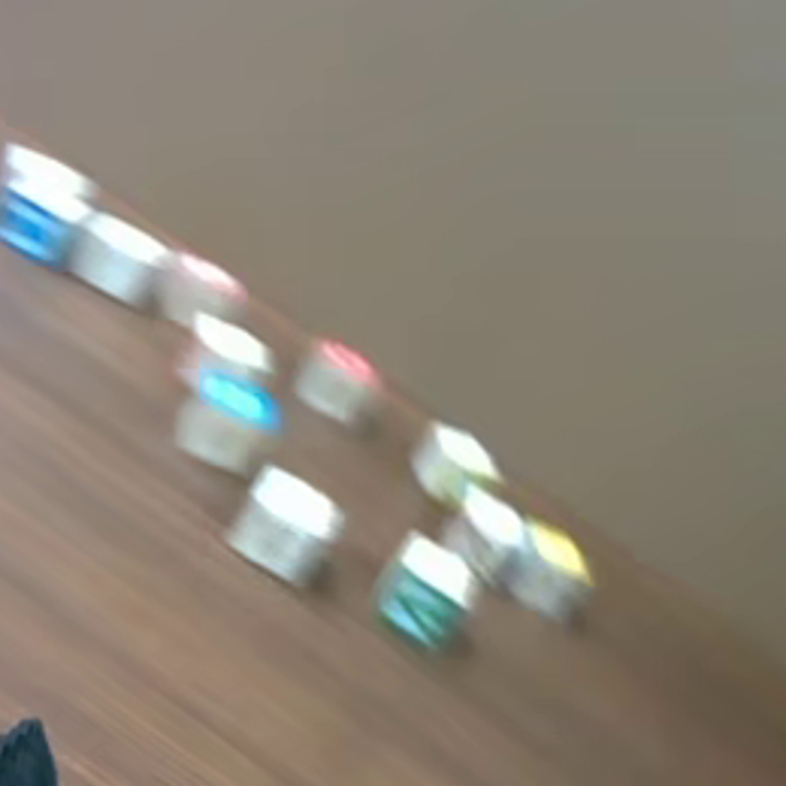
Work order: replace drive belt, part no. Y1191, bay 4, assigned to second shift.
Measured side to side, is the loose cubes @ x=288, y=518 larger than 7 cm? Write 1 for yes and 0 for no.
0
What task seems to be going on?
Possibly picking up or sorting small blocks.
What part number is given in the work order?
Y1191
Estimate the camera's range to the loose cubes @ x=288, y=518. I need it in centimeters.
41.3
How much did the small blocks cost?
I can't tell their price from a photo.
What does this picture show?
A blurry, tilted view of small, mostly white blocks, some with coloured faces, scattered on a brown wood-grain surface in front of a plain greyish-brown background.
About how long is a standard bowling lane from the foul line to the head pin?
It is about 60 feet, or roughly 18.3 metres.
